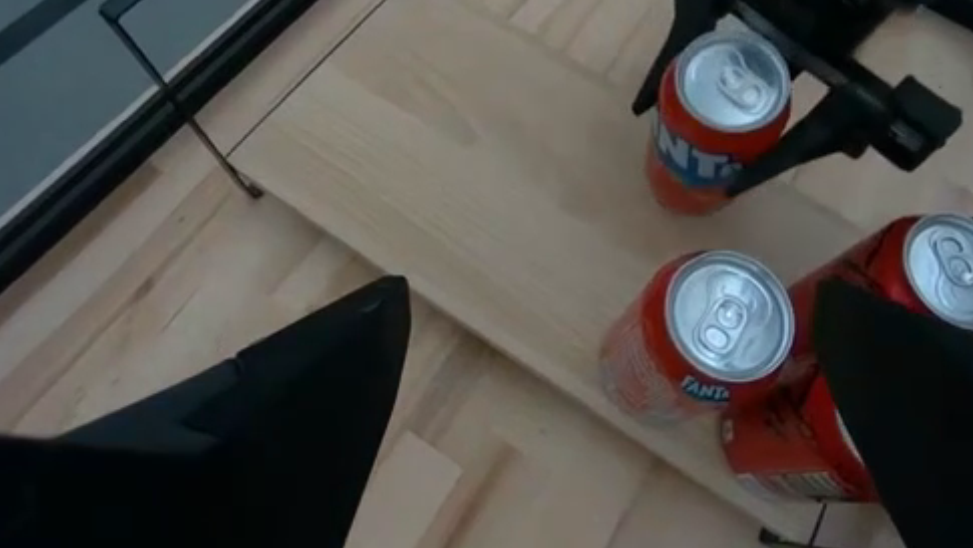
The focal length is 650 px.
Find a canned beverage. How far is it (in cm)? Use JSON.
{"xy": [725, 83], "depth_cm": 31.3}
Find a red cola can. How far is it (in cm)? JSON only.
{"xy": [935, 263], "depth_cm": 28.7}
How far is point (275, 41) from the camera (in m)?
0.486
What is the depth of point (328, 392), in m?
0.076
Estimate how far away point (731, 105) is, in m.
0.309
